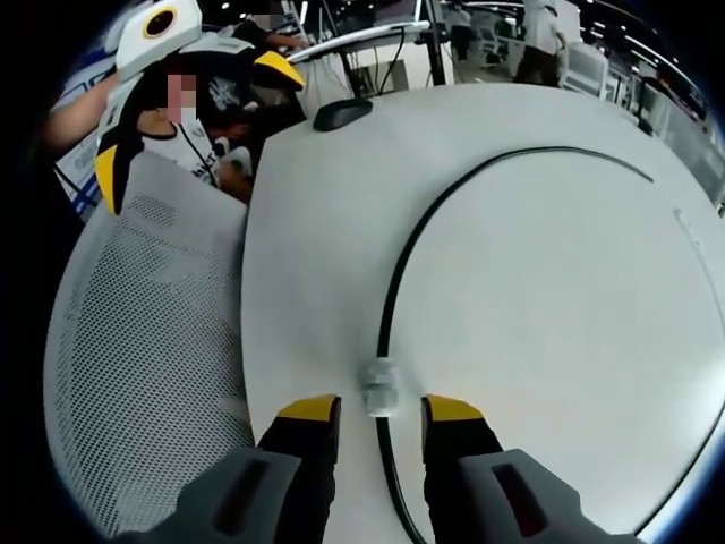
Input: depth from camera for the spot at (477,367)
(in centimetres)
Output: 12.3
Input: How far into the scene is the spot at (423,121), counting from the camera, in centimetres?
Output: 27.0
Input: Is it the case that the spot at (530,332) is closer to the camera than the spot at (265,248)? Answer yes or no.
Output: yes
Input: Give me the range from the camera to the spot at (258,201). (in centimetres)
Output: 25.4
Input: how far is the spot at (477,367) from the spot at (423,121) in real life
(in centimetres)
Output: 30.6
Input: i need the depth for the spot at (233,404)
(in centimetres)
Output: 15.6
